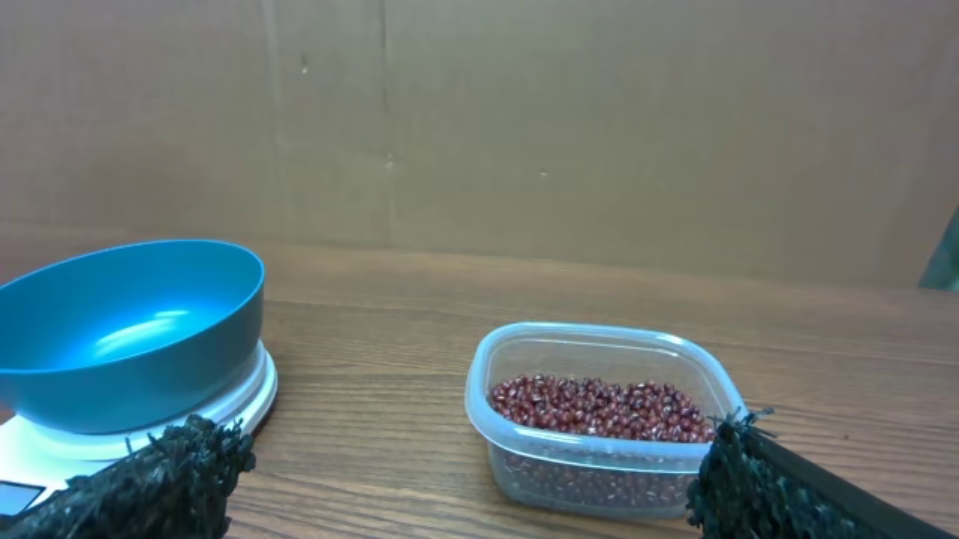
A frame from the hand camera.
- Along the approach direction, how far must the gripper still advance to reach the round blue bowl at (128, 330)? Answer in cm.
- The approach-axis offset between the TCP and the round blue bowl at (128, 330) is 24.5 cm.
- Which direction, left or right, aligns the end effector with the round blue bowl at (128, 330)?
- To center on the round blue bowl at (128, 330), the arm must translate left.
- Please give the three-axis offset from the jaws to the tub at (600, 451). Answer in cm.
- The gripper-frame move from the fingertips to the tub at (600, 451) is 6.2 cm to the right, 11.4 cm down and 11.2 cm forward.
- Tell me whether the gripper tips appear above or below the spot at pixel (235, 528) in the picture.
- The gripper tips appear above the spot at pixel (235, 528) in the picture.
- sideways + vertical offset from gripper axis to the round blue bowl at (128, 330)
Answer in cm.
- To line the gripper up with the round blue bowl at (128, 330) in its own frame, it should move 27.0 cm to the left and 12.8 cm down.
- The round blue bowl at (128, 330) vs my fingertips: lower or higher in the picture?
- The round blue bowl at (128, 330) is higher in the picture.
